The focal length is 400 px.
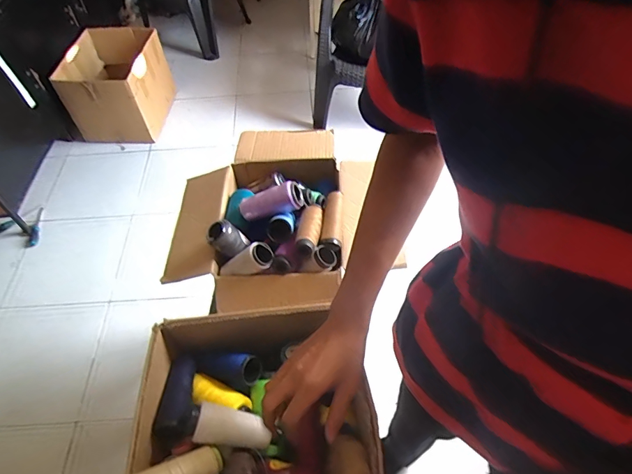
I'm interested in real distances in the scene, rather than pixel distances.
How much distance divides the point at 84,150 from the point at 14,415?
109.8cm

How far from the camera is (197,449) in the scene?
49.0cm

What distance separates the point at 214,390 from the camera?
57.4 centimetres

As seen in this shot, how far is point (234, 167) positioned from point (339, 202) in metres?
0.250

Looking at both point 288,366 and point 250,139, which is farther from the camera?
point 250,139

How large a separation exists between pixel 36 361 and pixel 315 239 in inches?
45.78

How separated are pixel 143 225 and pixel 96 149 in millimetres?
486

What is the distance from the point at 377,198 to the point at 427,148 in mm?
73

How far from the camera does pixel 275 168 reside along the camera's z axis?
0.866 m

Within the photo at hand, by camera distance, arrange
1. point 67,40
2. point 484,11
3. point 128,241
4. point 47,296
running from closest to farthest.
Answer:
1. point 484,11
2. point 47,296
3. point 128,241
4. point 67,40

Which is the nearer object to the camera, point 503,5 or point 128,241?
point 503,5

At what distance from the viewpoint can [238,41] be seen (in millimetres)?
2350

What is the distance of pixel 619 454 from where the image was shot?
1.043 feet

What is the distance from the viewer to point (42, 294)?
4.514 ft

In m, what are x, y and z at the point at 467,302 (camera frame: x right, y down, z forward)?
(0.140, 0.061, 0.380)

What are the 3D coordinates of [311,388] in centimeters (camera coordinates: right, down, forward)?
(-0.5, 15.5, 41.4)

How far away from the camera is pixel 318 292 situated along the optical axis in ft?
2.217

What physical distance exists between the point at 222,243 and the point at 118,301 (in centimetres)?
89.3

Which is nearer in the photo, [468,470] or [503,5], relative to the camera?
[503,5]

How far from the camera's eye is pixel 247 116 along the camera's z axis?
6.641ft

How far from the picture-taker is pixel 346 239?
0.710 metres

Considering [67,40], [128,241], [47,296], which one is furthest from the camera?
[67,40]

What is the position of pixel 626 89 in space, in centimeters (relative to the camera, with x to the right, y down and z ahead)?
(13.3, -6.3, 17.6)
